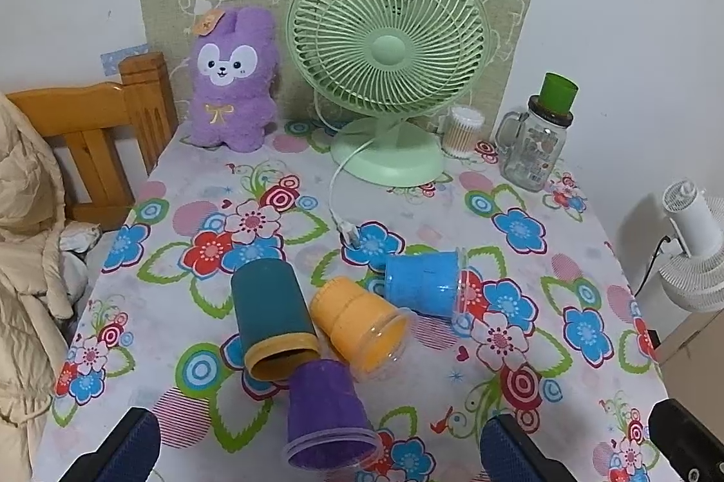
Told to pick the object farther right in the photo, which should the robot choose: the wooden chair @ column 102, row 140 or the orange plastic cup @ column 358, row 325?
The orange plastic cup.

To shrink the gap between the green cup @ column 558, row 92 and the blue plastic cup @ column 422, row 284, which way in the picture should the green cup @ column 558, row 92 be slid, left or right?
Left.

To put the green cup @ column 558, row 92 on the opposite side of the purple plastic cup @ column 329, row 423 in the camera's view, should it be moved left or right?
Left.

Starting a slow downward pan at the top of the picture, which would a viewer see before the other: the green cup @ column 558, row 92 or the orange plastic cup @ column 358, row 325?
The green cup.

